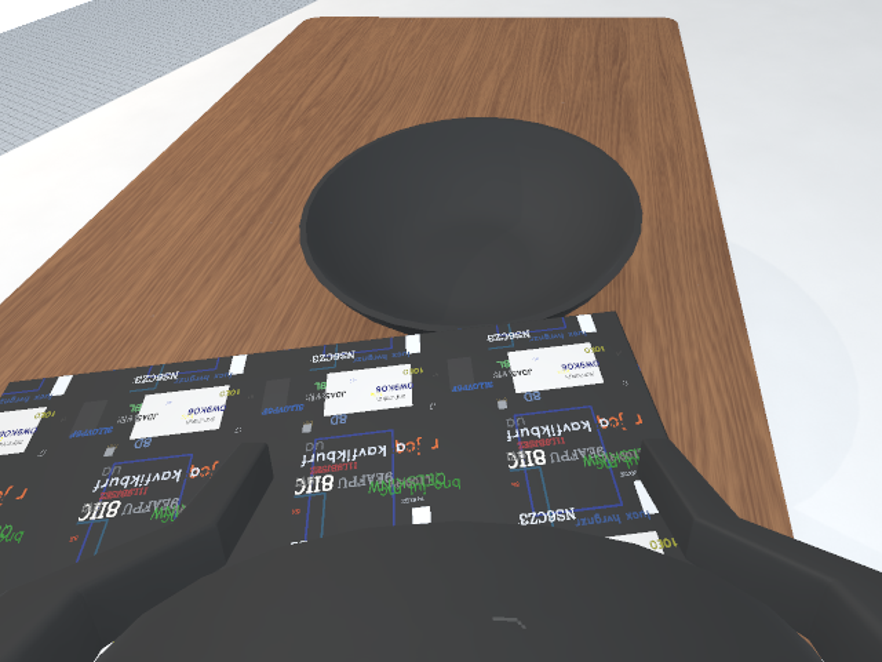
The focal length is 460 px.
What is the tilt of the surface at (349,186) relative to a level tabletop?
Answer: Around 62 deg
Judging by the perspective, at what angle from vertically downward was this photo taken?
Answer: Around 39 deg
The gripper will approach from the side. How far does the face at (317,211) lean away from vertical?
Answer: Around 22 deg
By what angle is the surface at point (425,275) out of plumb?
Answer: Around 90 deg
